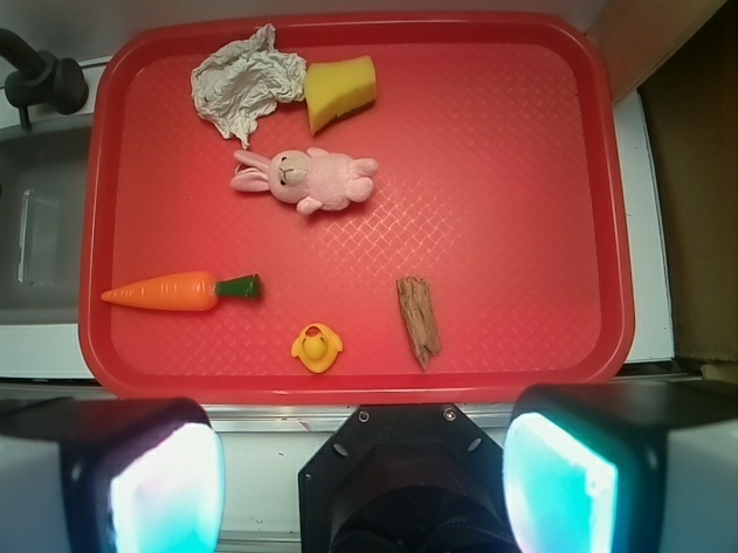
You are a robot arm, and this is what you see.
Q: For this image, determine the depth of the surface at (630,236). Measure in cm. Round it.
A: 31 cm
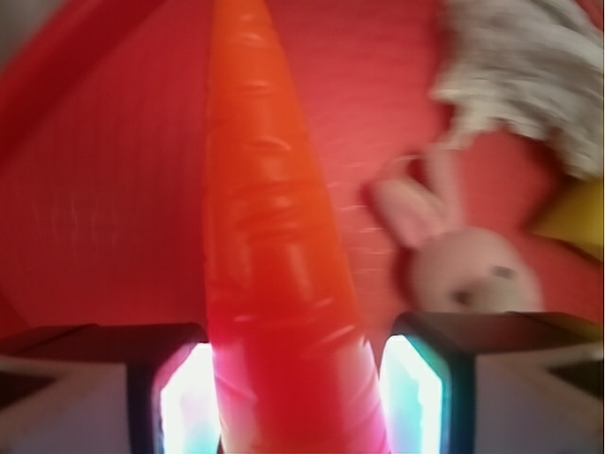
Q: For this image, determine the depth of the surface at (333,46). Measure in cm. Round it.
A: 12 cm
